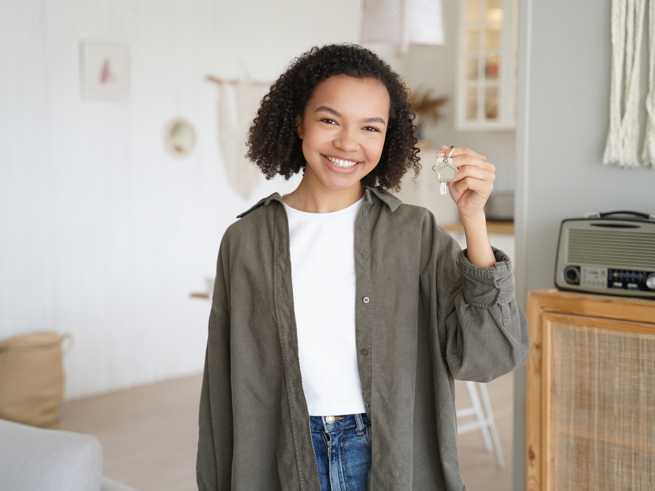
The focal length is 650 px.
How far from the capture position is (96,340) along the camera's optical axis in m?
4.34

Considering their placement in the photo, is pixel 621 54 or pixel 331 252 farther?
pixel 621 54

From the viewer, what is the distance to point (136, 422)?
381 cm

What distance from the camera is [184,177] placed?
15.6ft

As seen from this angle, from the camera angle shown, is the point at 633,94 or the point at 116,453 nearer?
the point at 633,94

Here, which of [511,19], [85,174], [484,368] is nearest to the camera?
[484,368]

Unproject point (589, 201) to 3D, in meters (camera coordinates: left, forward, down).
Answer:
(-0.82, 2.06, -0.14)

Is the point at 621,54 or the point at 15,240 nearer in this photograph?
the point at 621,54

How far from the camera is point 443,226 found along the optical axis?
5.73 m

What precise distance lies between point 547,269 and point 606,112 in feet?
1.72

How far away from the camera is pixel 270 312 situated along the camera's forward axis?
1.35 meters

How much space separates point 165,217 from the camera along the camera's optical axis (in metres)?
4.68

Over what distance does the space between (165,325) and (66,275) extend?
0.85m

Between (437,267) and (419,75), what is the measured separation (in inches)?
213

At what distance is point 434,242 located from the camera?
1330 millimetres

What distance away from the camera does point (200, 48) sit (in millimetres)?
4770

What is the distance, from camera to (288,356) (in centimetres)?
132

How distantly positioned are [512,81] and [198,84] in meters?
2.46

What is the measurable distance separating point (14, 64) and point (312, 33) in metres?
2.47

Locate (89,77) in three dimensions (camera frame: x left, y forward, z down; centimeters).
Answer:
(155, 420, -110)

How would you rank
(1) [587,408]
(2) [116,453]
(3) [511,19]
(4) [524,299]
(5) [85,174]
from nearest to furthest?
(1) [587,408] < (4) [524,299] < (2) [116,453] < (5) [85,174] < (3) [511,19]

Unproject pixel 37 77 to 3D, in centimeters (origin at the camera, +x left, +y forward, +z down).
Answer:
(180, 399, -104)

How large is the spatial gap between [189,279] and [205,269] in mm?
147
